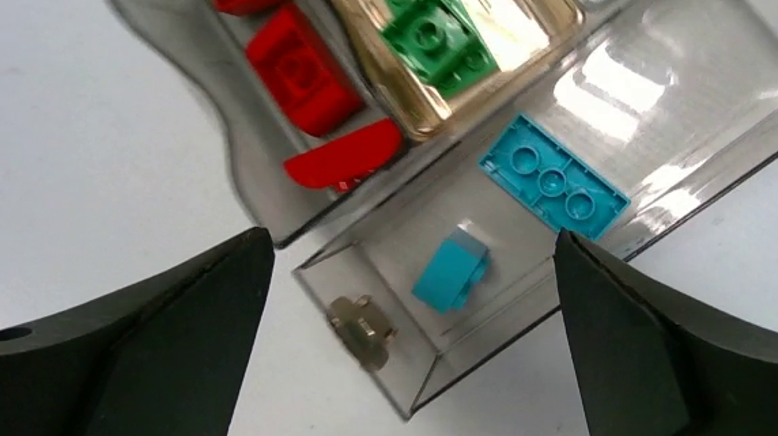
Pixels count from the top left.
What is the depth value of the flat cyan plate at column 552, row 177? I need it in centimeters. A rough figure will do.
About 24 centimeters
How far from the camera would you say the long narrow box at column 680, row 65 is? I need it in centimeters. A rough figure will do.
About 25 centimeters
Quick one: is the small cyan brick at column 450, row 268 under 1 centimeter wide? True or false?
False
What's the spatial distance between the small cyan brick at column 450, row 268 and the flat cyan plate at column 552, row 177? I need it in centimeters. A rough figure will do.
About 6 centimeters
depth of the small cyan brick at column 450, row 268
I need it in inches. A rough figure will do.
About 10 inches
